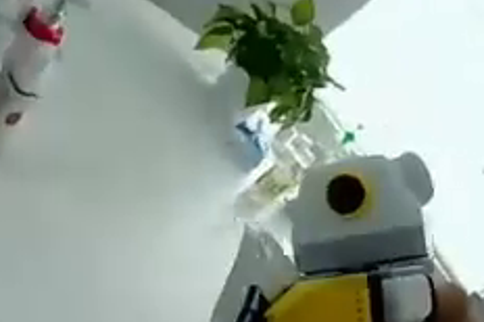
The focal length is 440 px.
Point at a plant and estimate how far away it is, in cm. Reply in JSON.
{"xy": [282, 55], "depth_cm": 106.8}
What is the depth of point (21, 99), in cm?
33.9
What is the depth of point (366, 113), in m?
2.450
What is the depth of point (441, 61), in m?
2.303
